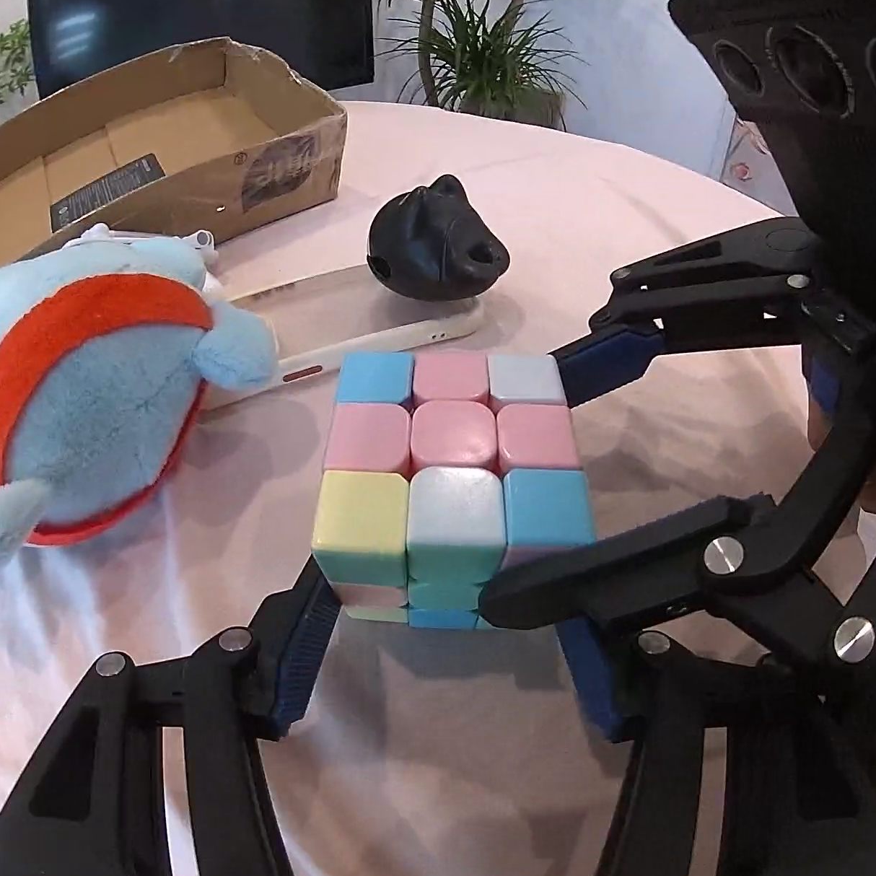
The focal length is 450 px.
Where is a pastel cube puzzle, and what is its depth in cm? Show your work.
Location: (452, 470)
Edges: (321, 485), (588, 494)
Apparent size = sqrt((588 - 321)^2 + (494 - 485)^2) = 267 px
Real size: about 5.6 cm
Distance from the camera = focal length * real size / apparent size = 450 * 5.6 / 267 = 9.4 cm
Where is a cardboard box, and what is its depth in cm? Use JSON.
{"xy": [191, 138], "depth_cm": 34.5}
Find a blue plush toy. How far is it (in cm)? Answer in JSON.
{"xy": [59, 385], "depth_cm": 8.8}
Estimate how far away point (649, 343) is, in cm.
12.0
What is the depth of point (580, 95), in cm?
134.6
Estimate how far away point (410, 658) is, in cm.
11.7
